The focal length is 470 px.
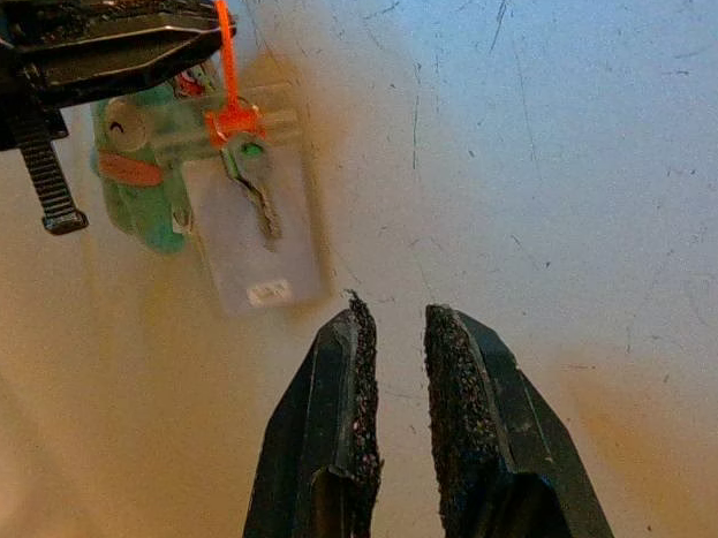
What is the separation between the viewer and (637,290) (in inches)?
7.17

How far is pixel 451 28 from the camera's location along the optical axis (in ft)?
0.596

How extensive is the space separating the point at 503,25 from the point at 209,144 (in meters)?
0.131

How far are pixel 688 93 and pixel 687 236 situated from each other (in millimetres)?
49

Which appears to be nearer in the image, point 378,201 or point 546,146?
point 546,146

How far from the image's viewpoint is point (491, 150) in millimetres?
192

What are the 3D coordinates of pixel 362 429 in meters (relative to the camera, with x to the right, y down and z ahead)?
(0.001, 0.026, 0.075)

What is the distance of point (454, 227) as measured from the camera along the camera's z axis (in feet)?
0.694

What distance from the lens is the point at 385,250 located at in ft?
0.758

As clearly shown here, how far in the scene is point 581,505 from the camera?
0.065m

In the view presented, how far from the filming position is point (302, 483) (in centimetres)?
6.7

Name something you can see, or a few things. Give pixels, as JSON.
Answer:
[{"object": "clear plastic tag", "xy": [255, 207]}]

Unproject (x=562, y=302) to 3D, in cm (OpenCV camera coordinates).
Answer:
(8.6, 1.4, 19.8)

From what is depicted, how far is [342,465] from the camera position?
0.068 m

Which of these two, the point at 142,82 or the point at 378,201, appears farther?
the point at 378,201

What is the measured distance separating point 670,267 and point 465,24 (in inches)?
4.74

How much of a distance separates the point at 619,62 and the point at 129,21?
162mm

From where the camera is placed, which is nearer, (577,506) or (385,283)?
(577,506)
